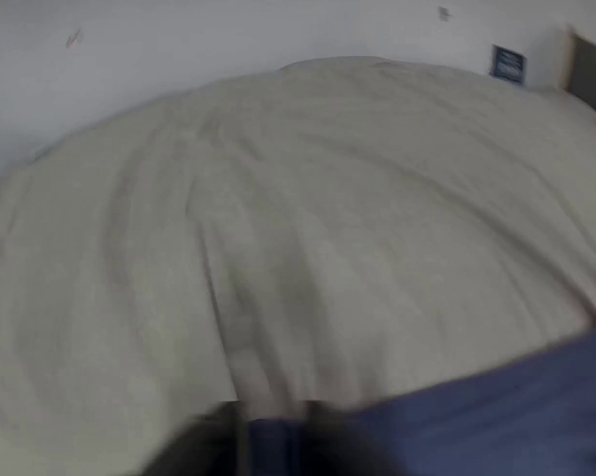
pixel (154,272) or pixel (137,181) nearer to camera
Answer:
pixel (154,272)
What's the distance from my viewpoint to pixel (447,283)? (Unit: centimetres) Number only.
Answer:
13.9
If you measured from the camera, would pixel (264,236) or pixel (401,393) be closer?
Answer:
pixel (401,393)
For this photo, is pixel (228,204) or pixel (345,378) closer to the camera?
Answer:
pixel (345,378)
